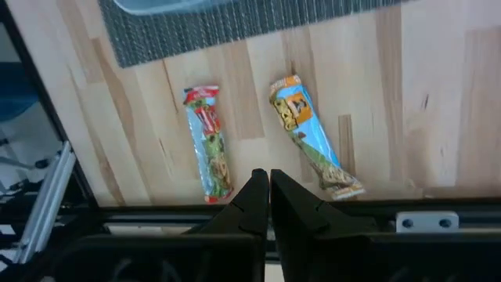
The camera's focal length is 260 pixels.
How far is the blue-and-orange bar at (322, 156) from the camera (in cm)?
25.8
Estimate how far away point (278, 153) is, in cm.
27.6
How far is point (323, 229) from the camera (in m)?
0.060
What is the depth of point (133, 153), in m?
0.328
